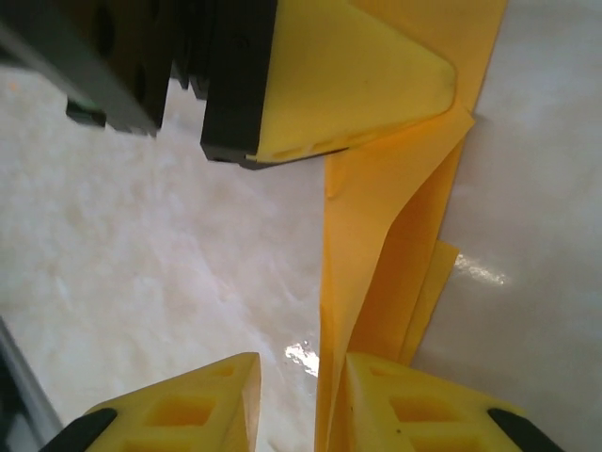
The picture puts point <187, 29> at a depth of 3.8 inches.
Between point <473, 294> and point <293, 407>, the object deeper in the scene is point <293, 407>.
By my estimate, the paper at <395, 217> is 4.5 inches from the camera.
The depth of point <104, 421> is 2.4 inches.
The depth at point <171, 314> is 6.6 inches.
